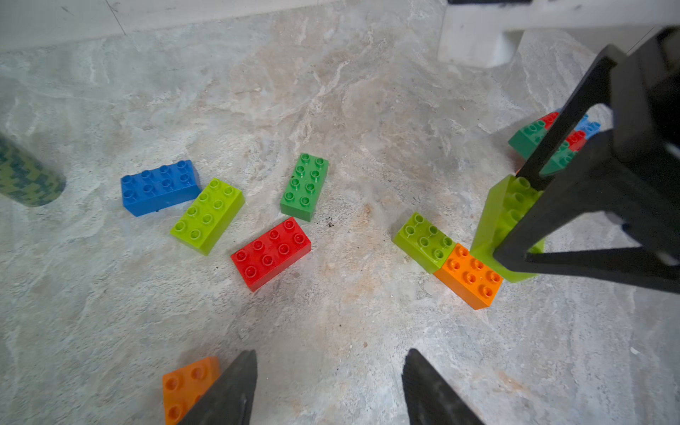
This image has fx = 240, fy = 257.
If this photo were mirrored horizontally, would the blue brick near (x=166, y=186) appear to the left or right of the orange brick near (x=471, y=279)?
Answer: right
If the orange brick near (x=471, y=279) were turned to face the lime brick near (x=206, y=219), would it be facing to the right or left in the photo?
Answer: left
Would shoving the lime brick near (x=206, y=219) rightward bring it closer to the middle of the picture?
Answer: yes
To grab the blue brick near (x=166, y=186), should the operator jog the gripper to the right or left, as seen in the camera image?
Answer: left
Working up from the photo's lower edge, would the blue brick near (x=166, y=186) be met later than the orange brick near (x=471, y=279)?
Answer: yes
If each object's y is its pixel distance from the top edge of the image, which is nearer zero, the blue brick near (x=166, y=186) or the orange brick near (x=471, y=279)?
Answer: the blue brick
